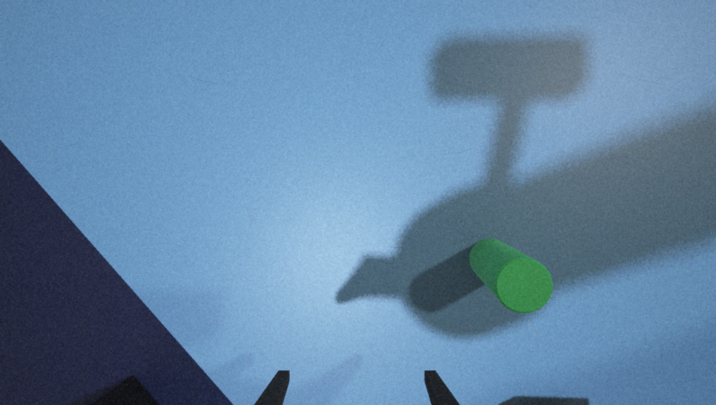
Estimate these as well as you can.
Could you estimate how far the cylinder near 512,276 is from the camera? Tell me briefly.
=> It's roughly 16.3 cm from the lens.
Could you estimate how far the surface at 398,78 is from the camera? Tell me briefly.
=> It's roughly 22.9 cm from the lens.
Could you estimate how far the surface at 660,245 is from the camera? Tell me briefly.
=> It's roughly 21.5 cm from the lens.
Could you estimate how far the surface at 143,365 is from the camera? Tell me briefly.
=> It's roughly 119.4 cm from the lens.
Could you estimate how far the surface at 56,170 is from the camera? Tell me briefly.
=> It's roughly 25.8 cm from the lens.
Could you estimate how far the surface at 702,327 is from the camera? Tell me briefly.
=> It's roughly 21.4 cm from the lens.
Give me the range from the camera to the surface at 522,375. Tell me briefly.
=> Roughly 22.7 cm from the viewpoint.
